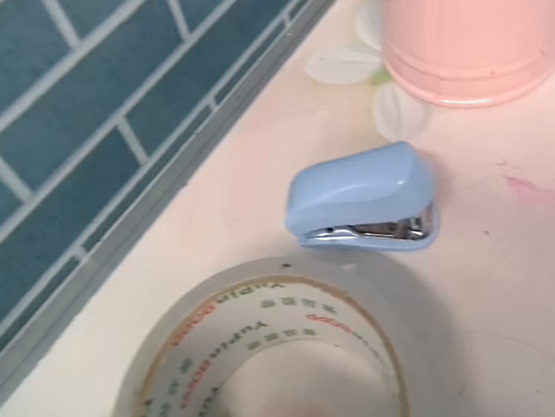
How wide is the blue stapler @ 359,198 from the gripper's point of view? Roughly is fine. Reply in plain English. -> Probably around 6 cm.
the depth at the blue stapler @ 359,198? Roughly is fine. Reply in plain English. -> It's roughly 20 cm from the lens.
